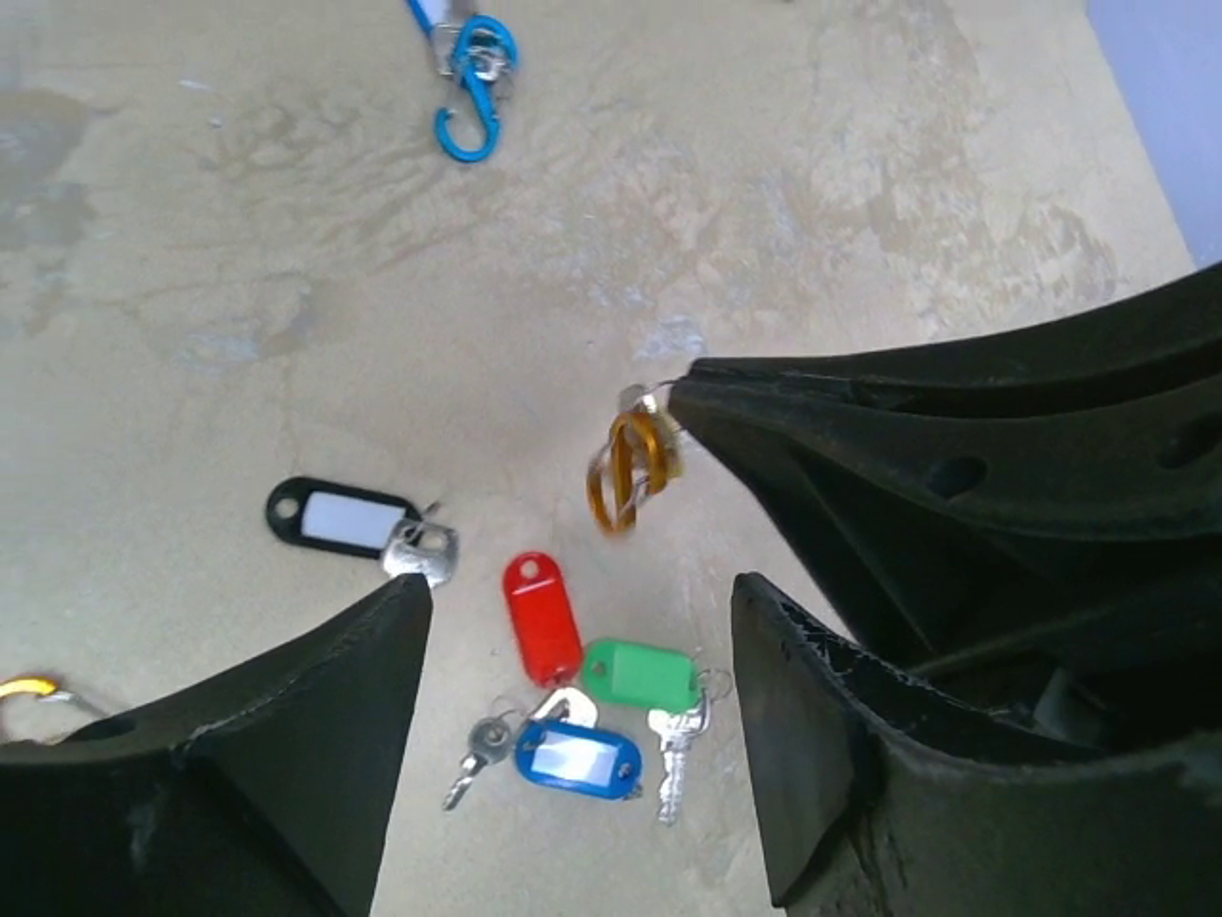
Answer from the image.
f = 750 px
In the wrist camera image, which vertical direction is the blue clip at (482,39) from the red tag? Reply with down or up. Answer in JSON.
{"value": "up"}
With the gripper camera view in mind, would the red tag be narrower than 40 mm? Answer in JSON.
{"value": true}
